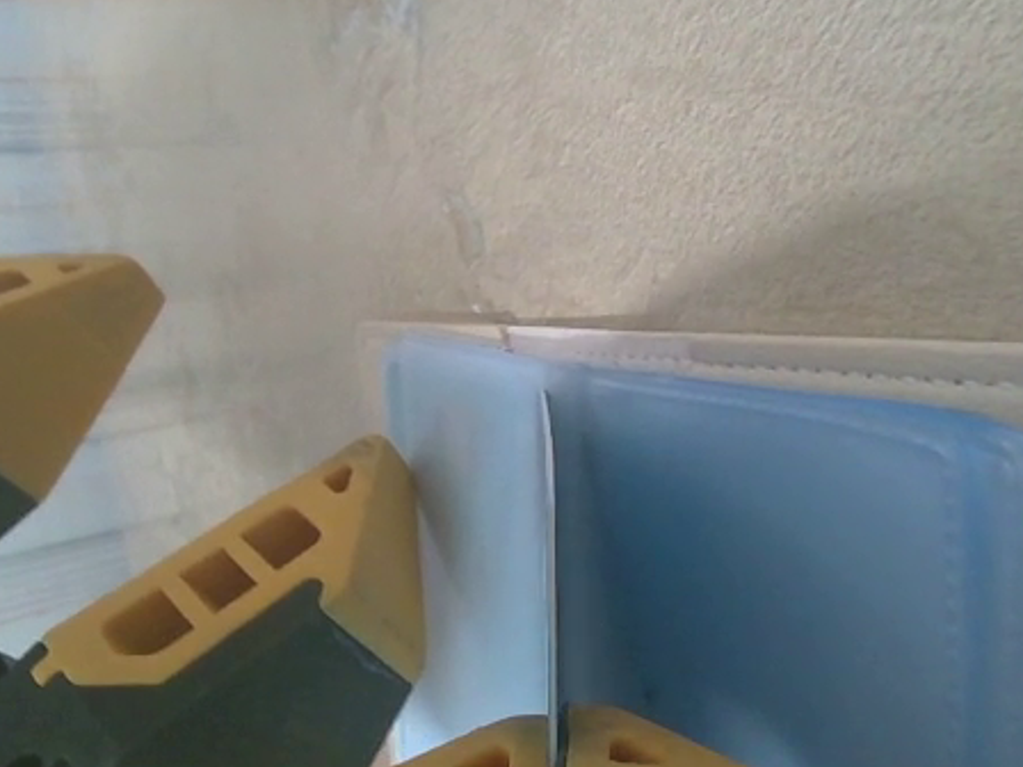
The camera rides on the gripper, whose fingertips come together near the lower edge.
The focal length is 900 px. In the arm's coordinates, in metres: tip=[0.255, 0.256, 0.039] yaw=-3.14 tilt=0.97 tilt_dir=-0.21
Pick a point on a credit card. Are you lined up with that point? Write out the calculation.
Credit card: pixel (551, 576)
Where the gripper would land if lowered straight down: (726, 684)
Error right in the picture: about -0.022 m
Error up in the picture: about 0.008 m
Picture right, in the arm's axes = (cos(yaw), sin(yaw)) = (cos(-3.14), sin(-3.14)) = (-1.000, -0.002)
Picture up, in the arm's axes = (-sin(yaw), cos(yaw)) = (0.002, -1.000)
Move = error right * picture right + error up * picture up = -0.022 * (-1.000, -0.002) + 0.008 * (0.002, -1.000) = (0.022, -0.008) m
Goal = tip + move = (0.255, 0.256) + (0.022, -0.008) = (0.277, 0.248) m
Length of the move = sqrt(0.022^2 + (-0.008)^2) = 0.023 m
Lined up (within 0.02 m)? 0.023 >= 0.02, so no
